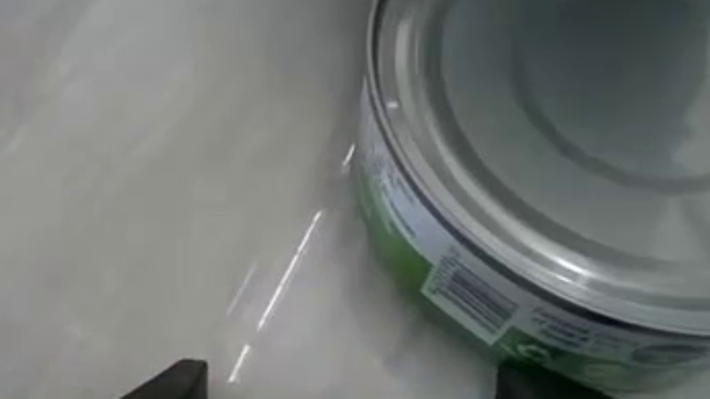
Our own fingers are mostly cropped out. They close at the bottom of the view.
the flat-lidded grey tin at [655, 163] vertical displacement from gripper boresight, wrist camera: 1.5 inches up
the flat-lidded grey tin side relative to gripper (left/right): right
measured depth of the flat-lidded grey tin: 3.3 inches
